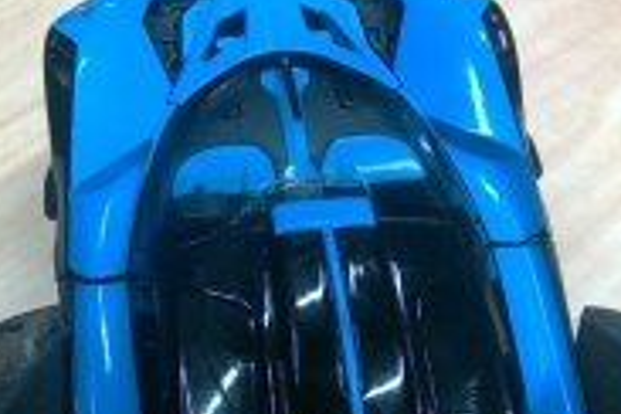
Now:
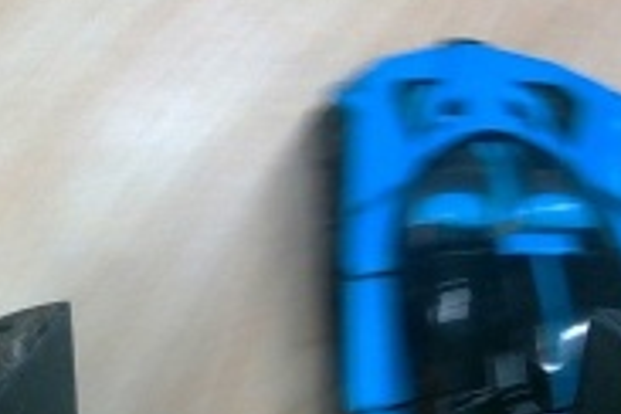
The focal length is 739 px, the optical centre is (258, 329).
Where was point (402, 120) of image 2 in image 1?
moved
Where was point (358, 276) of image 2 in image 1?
moved
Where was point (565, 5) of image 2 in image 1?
out of view
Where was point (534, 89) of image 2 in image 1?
moved
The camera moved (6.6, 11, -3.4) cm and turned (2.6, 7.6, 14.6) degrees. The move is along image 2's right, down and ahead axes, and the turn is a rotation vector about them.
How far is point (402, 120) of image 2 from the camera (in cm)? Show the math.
Same point in image 1: it moved, so can't triangulate
Estimated depth ≈ 14.7 cm
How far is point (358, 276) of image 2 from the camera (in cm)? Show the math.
Same point in image 1: it moved, so can't triangulate
Estimated depth ≈ 13.2 cm
